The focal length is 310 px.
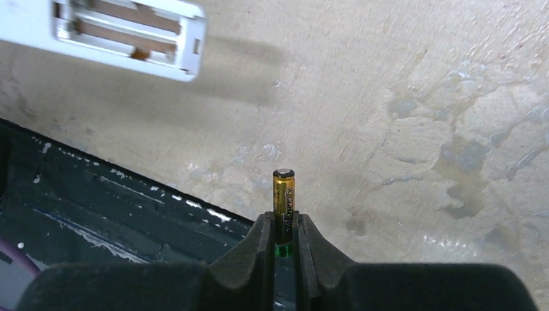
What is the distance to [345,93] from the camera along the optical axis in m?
0.189

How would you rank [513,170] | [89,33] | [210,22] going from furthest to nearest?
[210,22] > [513,170] > [89,33]

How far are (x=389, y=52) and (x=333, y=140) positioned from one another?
0.062 metres

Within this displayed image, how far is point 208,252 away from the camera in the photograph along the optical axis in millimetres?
231

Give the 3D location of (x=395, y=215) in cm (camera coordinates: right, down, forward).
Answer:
(7.7, 3.8, 18.9)

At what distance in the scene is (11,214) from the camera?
0.946ft

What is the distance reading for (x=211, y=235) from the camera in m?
0.229

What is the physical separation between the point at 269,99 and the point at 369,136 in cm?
6.9

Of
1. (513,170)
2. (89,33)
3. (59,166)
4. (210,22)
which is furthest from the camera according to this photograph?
(59,166)

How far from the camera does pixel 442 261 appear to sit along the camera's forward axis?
7.32 inches

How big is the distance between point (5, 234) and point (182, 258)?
0.187 m

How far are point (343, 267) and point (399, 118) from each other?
0.422 ft

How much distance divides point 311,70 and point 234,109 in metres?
0.059

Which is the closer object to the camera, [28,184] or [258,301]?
[258,301]

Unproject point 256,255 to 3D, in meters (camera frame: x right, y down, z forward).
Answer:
(-0.005, 0.029, 0.089)

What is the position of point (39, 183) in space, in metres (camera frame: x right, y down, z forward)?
(-0.207, 0.025, 0.277)

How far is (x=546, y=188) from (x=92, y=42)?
243 mm

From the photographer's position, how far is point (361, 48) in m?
0.183

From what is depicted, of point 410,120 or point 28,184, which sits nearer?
point 410,120

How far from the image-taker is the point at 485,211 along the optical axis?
6.78 inches

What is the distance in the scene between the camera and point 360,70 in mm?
185

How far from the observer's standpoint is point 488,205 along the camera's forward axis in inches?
6.74

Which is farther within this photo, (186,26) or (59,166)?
(59,166)
